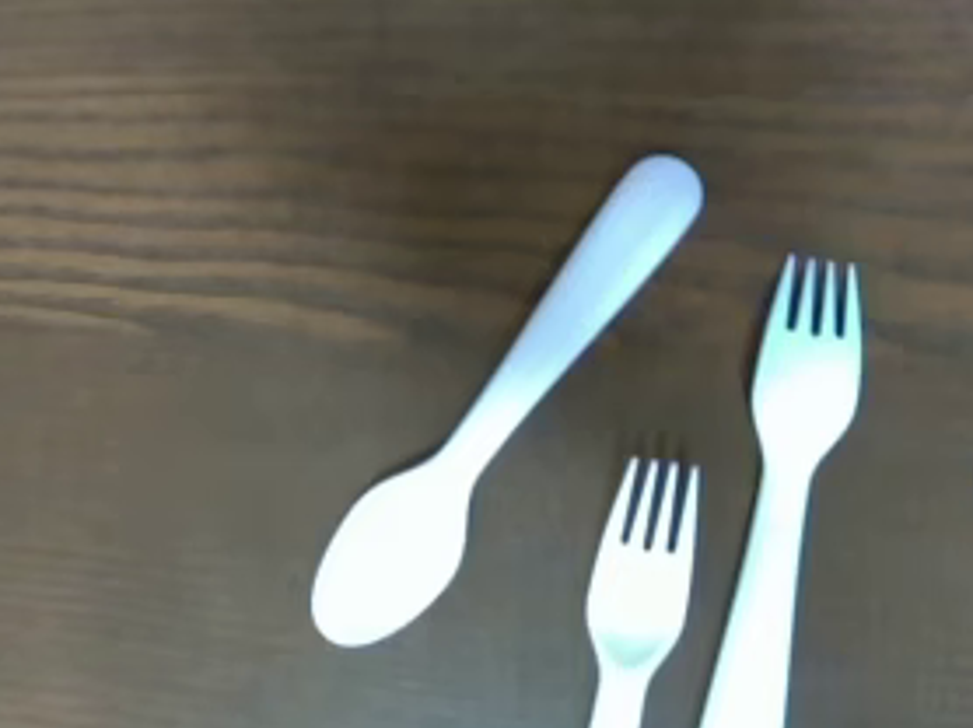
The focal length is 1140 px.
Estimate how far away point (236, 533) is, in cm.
32.8
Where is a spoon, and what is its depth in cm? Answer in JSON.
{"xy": [400, 537], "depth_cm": 31.5}
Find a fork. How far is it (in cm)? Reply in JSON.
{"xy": [813, 337], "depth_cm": 29.7}
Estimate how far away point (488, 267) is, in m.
0.32
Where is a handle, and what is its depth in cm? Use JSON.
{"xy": [649, 208], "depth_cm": 31.0}
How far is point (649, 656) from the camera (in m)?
0.30
